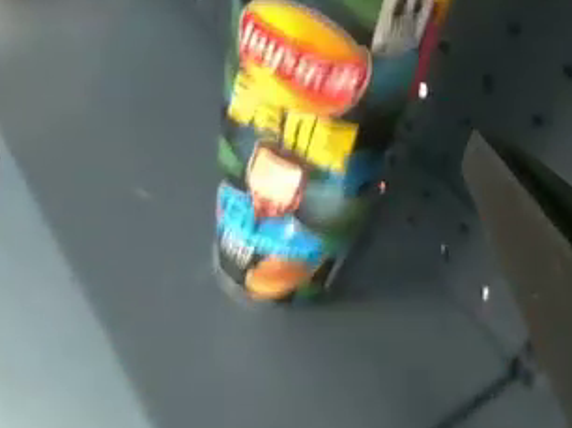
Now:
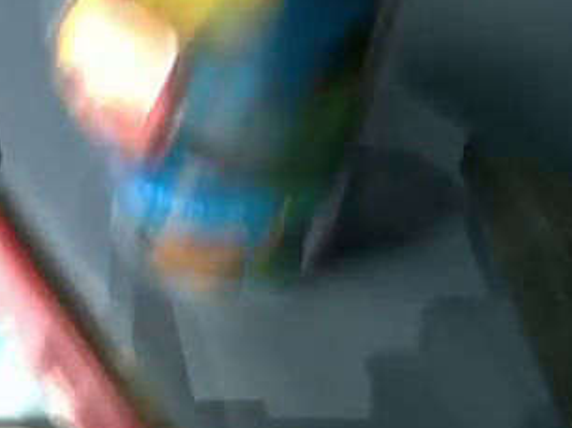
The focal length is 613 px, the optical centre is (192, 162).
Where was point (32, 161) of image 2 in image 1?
out of view
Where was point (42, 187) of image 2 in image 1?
out of view
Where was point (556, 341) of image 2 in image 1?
on the gripper
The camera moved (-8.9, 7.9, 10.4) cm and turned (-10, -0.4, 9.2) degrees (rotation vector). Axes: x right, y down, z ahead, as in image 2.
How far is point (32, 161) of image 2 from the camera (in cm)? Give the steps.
Same point in image 1: out of view, so can't triangulate
Depth ≈ 20.9 cm
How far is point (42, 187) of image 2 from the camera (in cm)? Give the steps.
Same point in image 1: out of view, so can't triangulate
Depth ≈ 20.4 cm
